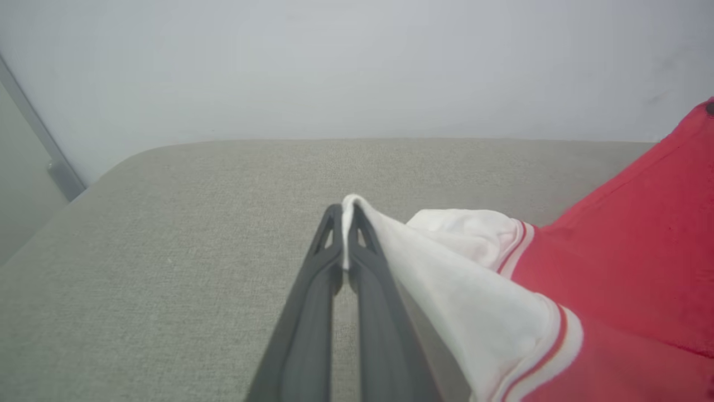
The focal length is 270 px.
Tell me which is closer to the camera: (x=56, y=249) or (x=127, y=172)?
(x=56, y=249)

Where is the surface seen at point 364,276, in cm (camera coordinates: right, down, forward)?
(0.2, 2.3, 7.4)

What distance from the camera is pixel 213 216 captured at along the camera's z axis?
29.5 centimetres

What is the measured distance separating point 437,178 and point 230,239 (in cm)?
25.3

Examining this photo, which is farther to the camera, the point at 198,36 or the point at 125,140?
the point at 125,140

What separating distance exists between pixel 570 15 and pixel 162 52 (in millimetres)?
817

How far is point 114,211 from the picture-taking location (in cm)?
30.8

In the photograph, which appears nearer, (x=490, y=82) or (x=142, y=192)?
(x=142, y=192)

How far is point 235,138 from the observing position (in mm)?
643

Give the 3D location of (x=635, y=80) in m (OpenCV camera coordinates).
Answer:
(0.643, -0.257, 0.591)

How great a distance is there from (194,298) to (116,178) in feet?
0.92

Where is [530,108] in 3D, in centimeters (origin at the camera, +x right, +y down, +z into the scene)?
(40.6, -19.6, 62.5)

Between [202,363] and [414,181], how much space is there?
0.28 meters

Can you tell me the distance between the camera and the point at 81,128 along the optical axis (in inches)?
24.36

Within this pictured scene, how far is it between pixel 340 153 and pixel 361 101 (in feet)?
0.77

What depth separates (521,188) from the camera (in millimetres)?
336

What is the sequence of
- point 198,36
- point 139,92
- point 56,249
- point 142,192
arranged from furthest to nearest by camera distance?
1. point 139,92
2. point 198,36
3. point 142,192
4. point 56,249

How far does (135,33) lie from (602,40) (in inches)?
37.32

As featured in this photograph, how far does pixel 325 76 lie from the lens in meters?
0.57

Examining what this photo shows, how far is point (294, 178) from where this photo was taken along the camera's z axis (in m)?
0.35

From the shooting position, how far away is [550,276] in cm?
21.6

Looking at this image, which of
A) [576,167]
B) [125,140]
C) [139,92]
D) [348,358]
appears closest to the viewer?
[348,358]

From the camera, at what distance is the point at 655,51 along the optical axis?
0.55 metres
